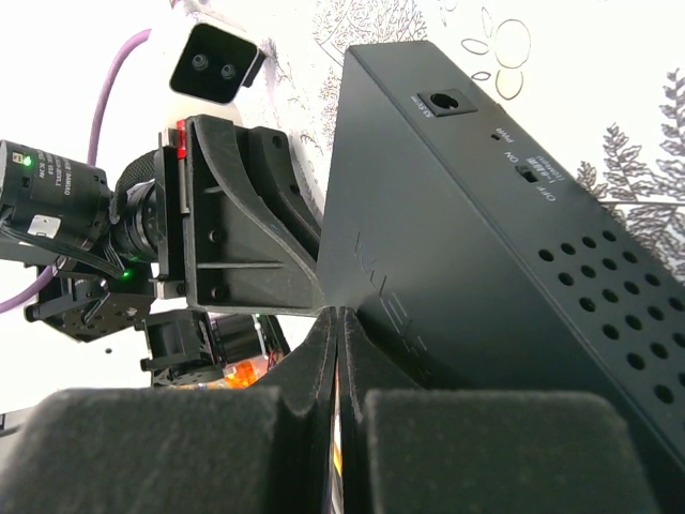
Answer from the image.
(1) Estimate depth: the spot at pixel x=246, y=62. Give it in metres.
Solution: 0.238m from the camera.
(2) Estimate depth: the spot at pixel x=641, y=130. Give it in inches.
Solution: It's about 2.7in away.
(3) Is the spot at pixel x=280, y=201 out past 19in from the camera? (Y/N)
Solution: N.
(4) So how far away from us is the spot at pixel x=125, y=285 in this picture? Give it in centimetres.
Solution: Roughly 29.4cm from the viewpoint.
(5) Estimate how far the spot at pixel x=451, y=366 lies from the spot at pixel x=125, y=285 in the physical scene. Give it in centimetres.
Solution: 26.6cm
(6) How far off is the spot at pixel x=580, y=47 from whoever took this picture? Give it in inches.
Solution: The camera is 3.0in from the spot at pixel x=580, y=47.
